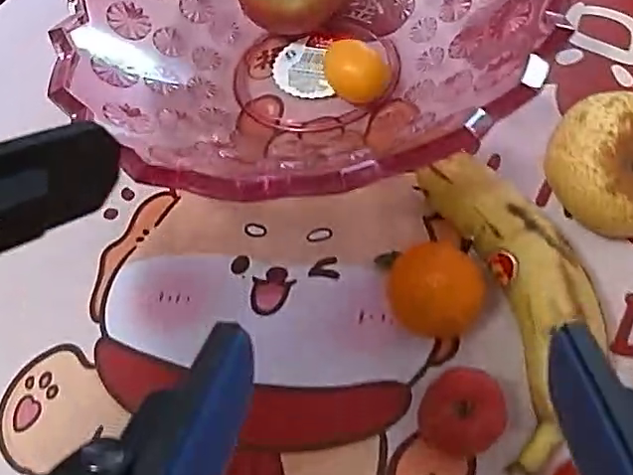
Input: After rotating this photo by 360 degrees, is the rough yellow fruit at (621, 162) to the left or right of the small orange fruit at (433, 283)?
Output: right
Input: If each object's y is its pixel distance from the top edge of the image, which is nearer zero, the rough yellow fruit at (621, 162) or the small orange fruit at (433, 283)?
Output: the rough yellow fruit
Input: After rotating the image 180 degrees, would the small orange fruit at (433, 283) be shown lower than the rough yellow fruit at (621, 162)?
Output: no
